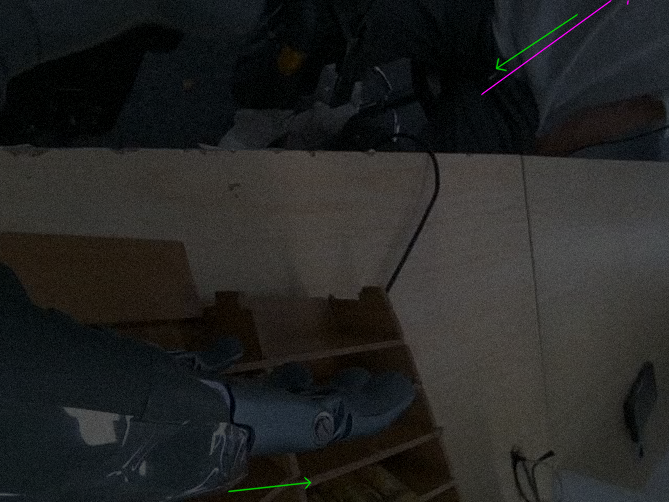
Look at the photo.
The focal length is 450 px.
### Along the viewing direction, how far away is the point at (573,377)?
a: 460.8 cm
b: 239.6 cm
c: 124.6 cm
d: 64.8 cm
d

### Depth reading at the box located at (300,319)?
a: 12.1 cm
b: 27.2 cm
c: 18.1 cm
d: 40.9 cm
b

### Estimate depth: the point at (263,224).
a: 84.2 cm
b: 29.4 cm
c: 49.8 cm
b

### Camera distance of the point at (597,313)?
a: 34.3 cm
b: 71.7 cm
b

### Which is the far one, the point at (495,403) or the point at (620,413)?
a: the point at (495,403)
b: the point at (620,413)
b

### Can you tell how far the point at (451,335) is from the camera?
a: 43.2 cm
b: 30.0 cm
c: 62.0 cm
a

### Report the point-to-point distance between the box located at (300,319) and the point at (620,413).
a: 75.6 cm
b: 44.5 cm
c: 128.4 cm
a

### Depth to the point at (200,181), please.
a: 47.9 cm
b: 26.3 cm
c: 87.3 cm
b

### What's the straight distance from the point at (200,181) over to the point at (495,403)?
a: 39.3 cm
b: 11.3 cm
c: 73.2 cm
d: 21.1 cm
a

